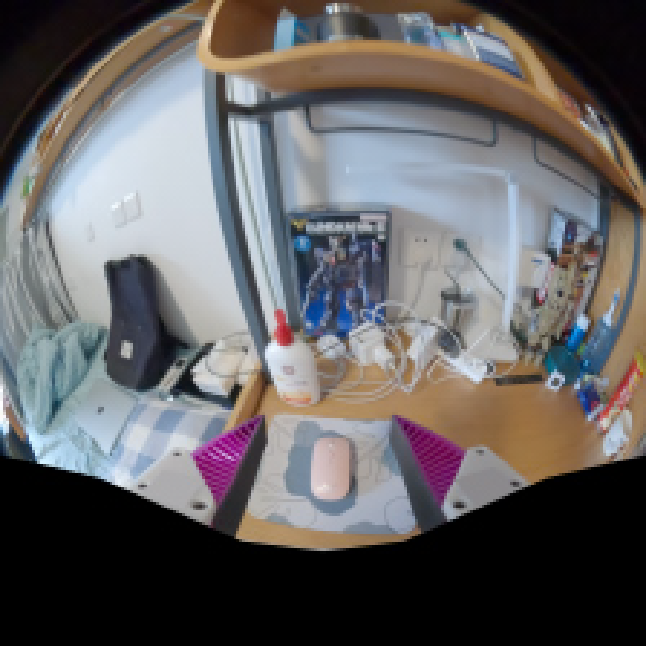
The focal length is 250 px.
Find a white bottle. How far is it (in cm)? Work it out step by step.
Pixel: (289, 361)
Edge pixels: (270, 364), (309, 352)
Size in the image = √((309 − 270)² + (364 − 352)²) = 41 px
Physical size ≈ 6.8 cm
Depth = focal length × physical size ÷ size in the image = 250 × 6.8 ÷ 41 = 41.5 cm
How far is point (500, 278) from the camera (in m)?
0.499
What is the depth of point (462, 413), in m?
0.407
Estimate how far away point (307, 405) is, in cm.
47.1
